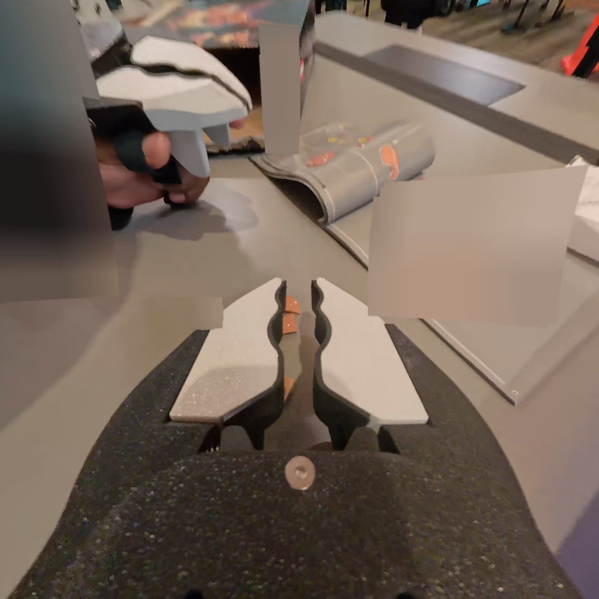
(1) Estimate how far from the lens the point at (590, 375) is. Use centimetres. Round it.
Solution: The camera sees the point at (590, 375) at a depth of 15 cm.
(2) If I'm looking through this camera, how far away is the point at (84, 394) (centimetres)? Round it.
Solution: The point at (84, 394) is at a depth of 17 cm.
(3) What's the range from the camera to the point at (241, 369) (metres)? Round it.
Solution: In camera coordinates, the point at (241, 369) has a depth of 0.08 m.
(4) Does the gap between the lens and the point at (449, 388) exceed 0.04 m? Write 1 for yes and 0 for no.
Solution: 1
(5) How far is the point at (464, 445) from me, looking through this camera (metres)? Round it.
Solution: The point at (464, 445) appears at a camera distance of 0.06 m.
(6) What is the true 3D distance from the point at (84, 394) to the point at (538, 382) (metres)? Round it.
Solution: In the real scene, the point at (84, 394) and the point at (538, 382) are separated by 0.30 m, point to point.
